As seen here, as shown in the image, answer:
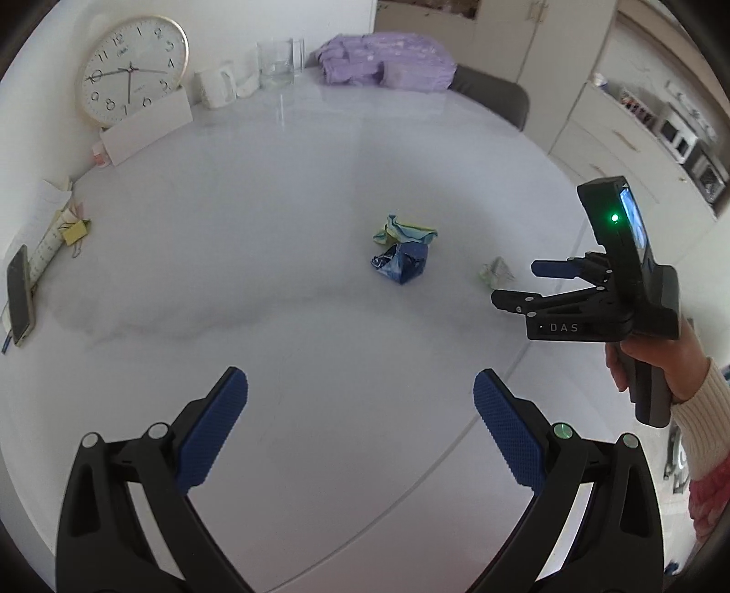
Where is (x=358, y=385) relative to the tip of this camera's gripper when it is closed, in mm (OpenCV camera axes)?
(-2, 38, 96)

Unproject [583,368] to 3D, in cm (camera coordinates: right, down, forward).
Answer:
(26.2, 8.4, 24.9)

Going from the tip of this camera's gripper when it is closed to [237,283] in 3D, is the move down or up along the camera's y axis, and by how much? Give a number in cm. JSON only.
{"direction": "up", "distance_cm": 4.9}

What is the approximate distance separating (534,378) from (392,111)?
0.514 meters

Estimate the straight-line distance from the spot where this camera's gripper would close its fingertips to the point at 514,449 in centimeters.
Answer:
7.8

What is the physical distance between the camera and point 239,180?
33.2cm

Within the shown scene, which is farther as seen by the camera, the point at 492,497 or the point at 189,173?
the point at 189,173

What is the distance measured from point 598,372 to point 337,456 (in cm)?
31.7

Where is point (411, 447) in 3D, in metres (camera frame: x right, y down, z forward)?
(0.041, 0.122, 0.205)

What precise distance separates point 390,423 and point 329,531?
0.106 m

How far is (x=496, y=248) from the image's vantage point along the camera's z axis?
0.315m

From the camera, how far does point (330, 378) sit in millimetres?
227

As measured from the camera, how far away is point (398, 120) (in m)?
0.447

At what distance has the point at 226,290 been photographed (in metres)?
0.255

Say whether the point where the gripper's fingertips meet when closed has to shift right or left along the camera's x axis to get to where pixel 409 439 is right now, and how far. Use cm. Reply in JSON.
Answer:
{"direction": "right", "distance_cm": 3.9}

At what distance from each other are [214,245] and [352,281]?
0.527 feet

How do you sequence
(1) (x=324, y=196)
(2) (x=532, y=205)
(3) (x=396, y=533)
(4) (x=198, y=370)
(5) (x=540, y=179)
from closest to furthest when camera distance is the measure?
(3) (x=396, y=533) → (4) (x=198, y=370) → (1) (x=324, y=196) → (2) (x=532, y=205) → (5) (x=540, y=179)

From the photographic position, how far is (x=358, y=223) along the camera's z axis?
310mm

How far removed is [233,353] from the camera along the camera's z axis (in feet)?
0.747

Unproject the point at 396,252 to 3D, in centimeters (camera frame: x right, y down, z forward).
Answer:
(3.3, -4.4, 26.4)

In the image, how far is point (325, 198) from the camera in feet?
1.068

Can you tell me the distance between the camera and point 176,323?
233mm

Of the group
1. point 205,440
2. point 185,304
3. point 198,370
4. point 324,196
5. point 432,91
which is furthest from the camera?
point 432,91

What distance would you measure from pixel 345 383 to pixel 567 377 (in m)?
0.244

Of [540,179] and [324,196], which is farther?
[540,179]

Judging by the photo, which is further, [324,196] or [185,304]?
[324,196]

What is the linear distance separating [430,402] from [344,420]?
0.244ft
